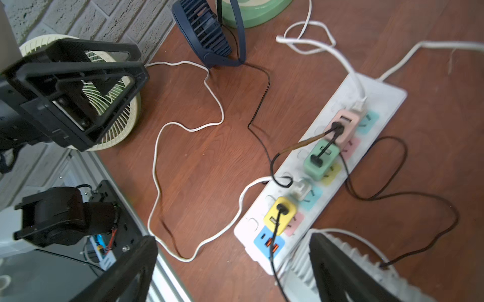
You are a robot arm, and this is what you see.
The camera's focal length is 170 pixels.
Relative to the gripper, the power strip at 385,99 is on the right.
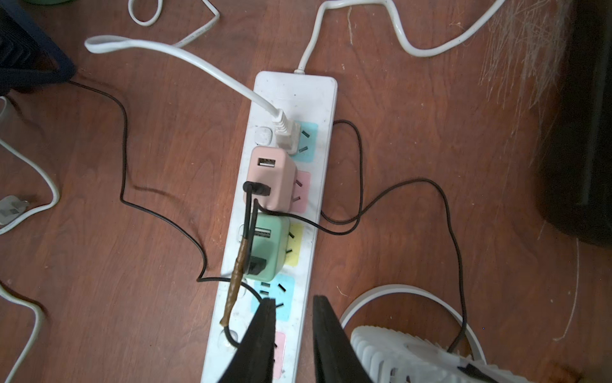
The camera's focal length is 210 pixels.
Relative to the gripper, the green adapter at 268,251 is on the left.
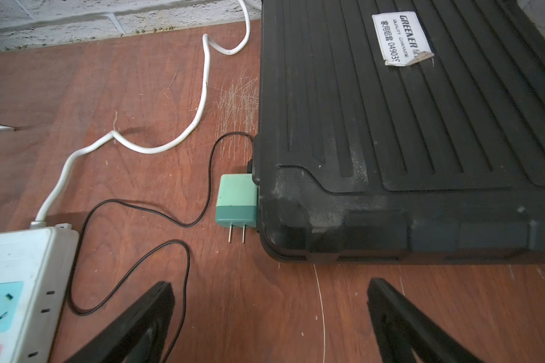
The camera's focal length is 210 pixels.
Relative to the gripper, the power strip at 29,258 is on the left.
